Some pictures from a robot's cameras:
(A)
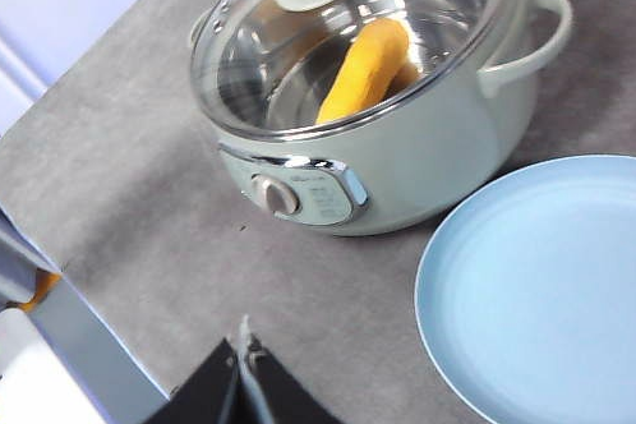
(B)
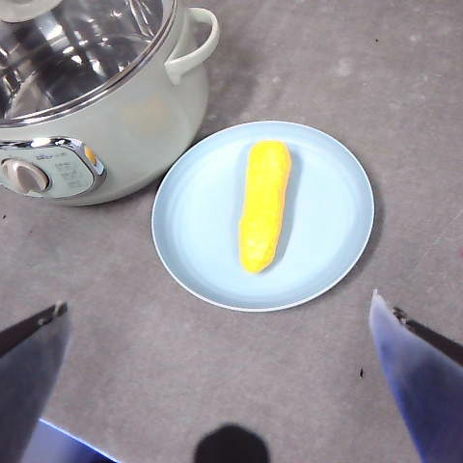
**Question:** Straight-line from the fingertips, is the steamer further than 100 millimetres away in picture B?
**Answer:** yes

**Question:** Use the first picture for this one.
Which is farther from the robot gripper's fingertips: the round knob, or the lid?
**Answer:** the lid

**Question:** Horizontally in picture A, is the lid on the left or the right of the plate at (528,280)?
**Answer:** left

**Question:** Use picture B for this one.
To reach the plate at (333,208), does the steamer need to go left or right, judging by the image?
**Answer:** right

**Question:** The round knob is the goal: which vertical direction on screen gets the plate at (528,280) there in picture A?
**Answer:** up

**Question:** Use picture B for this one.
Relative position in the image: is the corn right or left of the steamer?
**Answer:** right

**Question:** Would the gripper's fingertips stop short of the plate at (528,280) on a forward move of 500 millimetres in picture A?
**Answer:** no

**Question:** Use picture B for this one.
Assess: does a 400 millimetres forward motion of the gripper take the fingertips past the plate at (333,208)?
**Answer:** yes

